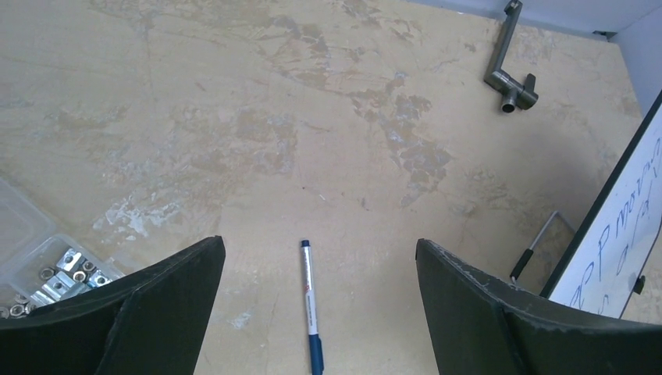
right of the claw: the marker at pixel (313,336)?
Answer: No
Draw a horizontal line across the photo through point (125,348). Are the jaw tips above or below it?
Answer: Above
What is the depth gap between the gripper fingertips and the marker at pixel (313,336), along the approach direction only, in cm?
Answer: Approx. 4.0 cm
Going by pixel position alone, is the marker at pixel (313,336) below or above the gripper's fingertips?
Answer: Below
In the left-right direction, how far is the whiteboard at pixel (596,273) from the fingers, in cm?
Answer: 26.6 cm to the right
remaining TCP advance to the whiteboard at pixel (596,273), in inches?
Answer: Approx. 3.0 in
